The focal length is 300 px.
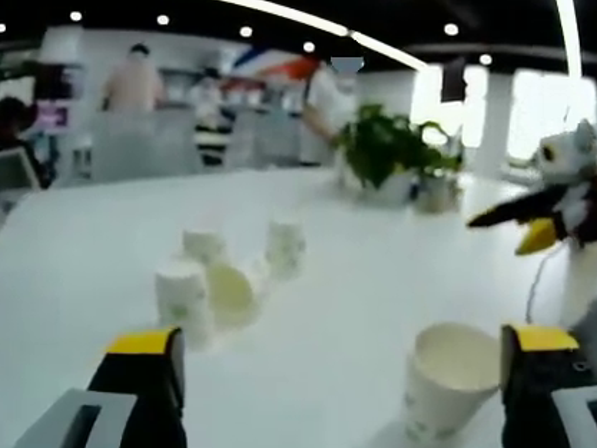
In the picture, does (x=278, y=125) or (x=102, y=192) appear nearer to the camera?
(x=102, y=192)

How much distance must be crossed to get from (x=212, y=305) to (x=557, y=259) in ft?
2.31

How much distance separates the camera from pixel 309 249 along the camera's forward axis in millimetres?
553

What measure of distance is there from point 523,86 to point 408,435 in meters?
5.83

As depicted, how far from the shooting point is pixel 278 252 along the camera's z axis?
17.44 inches

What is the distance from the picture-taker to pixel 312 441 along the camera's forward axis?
0.19m

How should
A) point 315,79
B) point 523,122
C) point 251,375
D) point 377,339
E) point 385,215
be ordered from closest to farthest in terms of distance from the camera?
point 251,375 → point 377,339 → point 385,215 → point 315,79 → point 523,122

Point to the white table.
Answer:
(340, 278)

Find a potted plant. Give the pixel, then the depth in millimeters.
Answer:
(385, 146), 801 millimeters

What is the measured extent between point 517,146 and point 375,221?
5.05 m

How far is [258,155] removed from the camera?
2483 mm

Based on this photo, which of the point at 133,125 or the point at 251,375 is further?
the point at 133,125

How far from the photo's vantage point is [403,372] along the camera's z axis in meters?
0.27

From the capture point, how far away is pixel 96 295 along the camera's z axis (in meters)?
0.34

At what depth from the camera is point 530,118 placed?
3848 millimetres

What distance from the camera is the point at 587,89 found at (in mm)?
2912

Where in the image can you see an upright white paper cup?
(445, 380)

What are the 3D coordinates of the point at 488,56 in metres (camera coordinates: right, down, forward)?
(3.355, -2.991, 4.079)

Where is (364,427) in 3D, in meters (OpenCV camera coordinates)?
(0.048, 0.168, 0.206)

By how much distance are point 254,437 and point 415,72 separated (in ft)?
20.30
